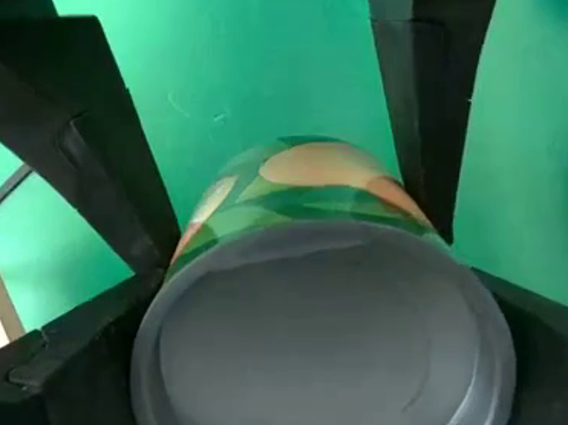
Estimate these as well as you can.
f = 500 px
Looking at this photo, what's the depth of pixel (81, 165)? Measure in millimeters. 99 millimeters
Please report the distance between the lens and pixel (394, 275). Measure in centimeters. 8 centimeters
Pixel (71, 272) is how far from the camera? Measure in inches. 15 inches
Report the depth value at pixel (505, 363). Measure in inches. 3 inches
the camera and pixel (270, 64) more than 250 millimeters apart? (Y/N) Y
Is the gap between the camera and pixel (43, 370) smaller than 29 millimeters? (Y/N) N
